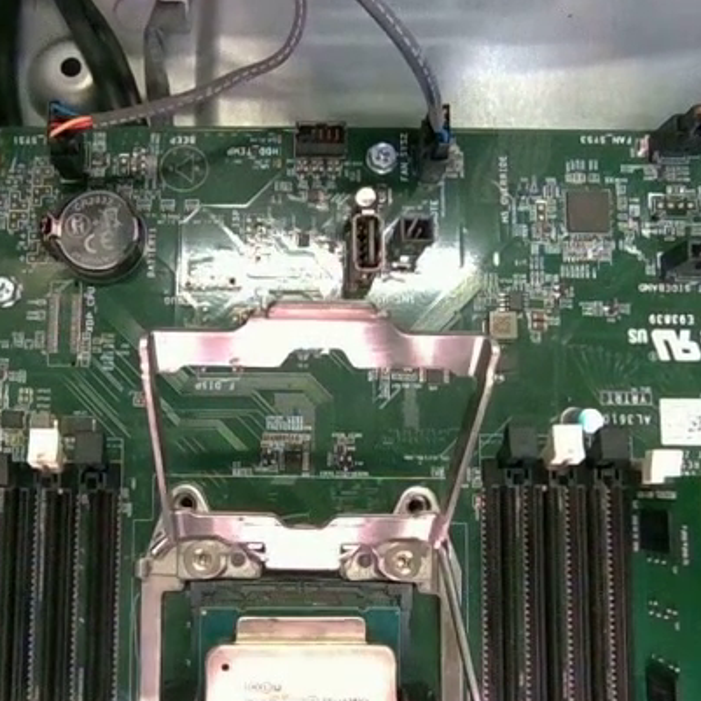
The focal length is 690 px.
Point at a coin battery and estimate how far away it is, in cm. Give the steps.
Pixel: (100, 231)
Endpoints: (65, 203), (132, 269)
Size in pixels = sqrt((132 - 65)^2 + (269 - 203)^2) = 94 px
Actual size: about 2.3 cm
Depth = focal length * actual size / size in pixels = 690 * 2.3 / 94 = 16.9 cm
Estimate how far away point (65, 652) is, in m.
0.16
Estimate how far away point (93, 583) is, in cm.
16.4
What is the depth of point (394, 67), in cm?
19.2
